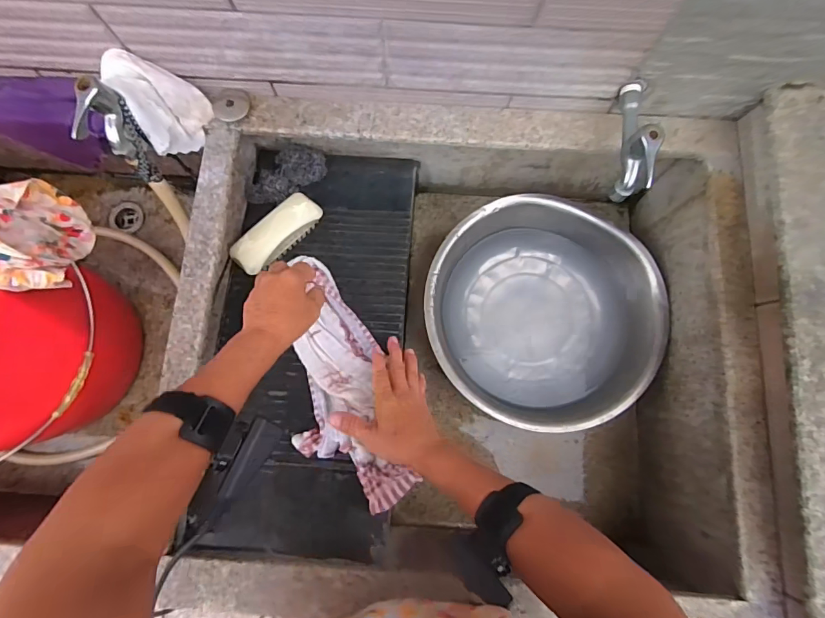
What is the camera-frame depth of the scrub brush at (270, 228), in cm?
58.7
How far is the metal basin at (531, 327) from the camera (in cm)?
65.3
